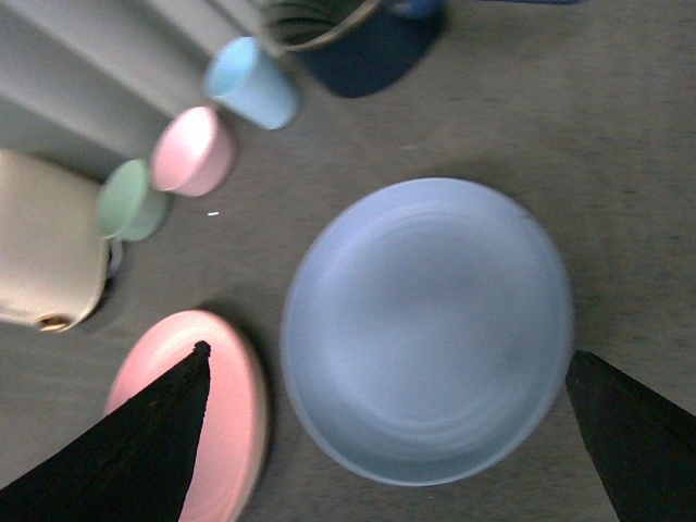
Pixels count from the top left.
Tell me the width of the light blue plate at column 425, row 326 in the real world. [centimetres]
21.9 centimetres.
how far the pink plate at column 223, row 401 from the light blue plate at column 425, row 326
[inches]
8.3 inches.
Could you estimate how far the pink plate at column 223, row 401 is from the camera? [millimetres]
408 millimetres.
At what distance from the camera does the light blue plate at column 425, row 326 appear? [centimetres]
32.7 centimetres.
